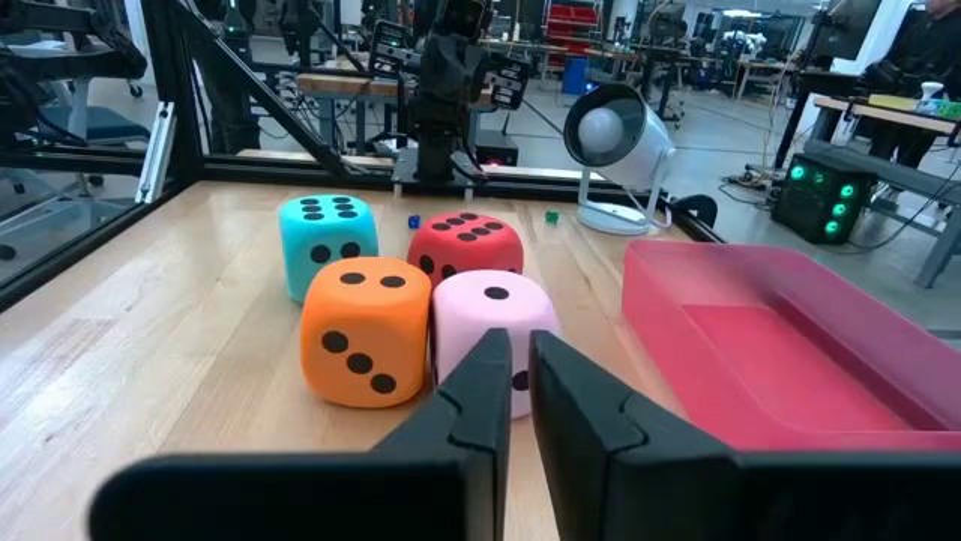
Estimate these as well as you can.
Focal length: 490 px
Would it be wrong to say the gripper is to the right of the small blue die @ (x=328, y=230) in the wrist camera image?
No.
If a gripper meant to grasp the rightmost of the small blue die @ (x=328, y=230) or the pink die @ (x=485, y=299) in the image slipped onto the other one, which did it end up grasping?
The small blue die.
